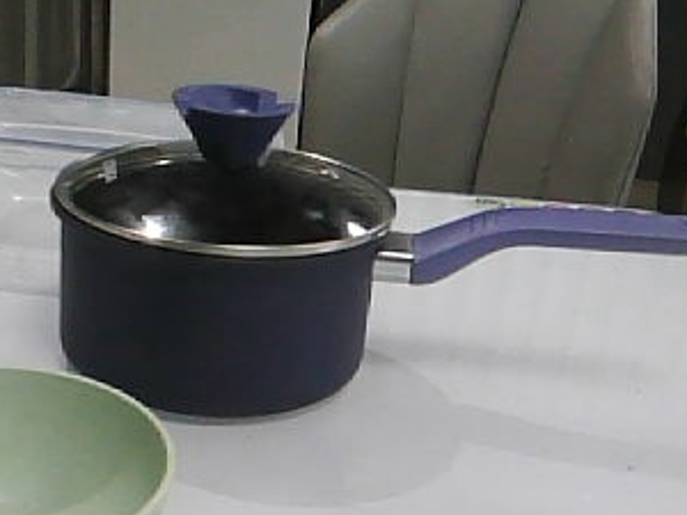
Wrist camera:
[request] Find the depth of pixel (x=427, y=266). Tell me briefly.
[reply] Roughly 57.8 cm.
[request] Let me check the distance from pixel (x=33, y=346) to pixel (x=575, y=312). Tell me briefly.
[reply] Just about 34.5 cm.
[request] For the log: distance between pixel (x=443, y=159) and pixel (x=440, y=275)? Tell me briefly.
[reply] Estimated: 104.5 cm.
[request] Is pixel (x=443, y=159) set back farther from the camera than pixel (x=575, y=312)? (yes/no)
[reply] yes
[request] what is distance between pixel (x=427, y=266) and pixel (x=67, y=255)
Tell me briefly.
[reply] ~18.0 cm
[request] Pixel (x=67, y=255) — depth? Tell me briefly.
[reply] I'd estimate 54.3 cm.
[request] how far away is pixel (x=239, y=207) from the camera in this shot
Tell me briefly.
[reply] Maybe 54.6 cm.
